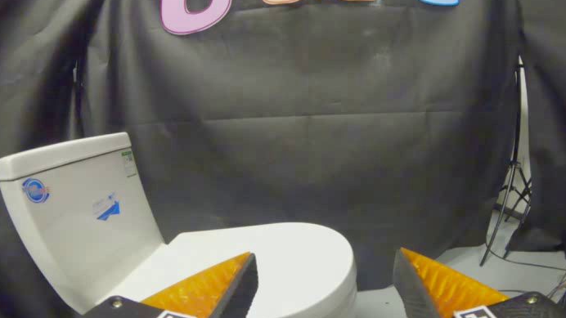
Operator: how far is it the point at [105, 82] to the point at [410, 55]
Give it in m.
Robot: 1.016 m
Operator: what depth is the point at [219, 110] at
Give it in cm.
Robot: 78.4 cm
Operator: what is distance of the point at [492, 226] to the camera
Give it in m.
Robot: 0.821 m
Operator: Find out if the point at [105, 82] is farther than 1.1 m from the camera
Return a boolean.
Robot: false
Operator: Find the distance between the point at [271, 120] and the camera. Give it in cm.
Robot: 76.0 cm
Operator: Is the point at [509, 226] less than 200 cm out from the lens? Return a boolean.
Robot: true
